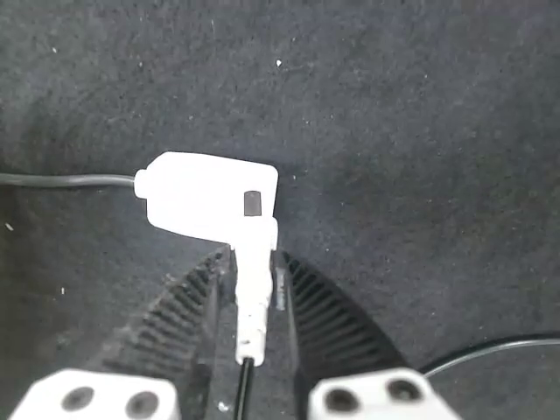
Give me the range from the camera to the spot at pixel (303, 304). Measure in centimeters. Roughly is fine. 10cm
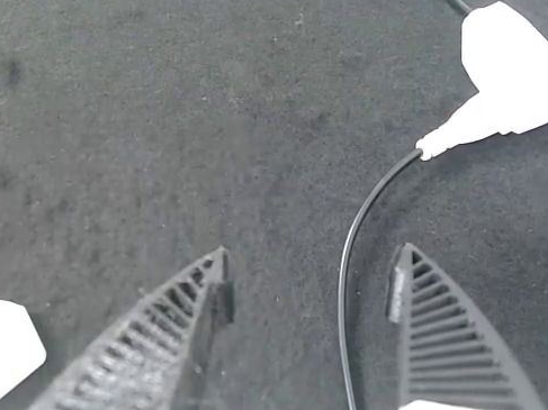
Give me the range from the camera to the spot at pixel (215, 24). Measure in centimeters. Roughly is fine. 26cm
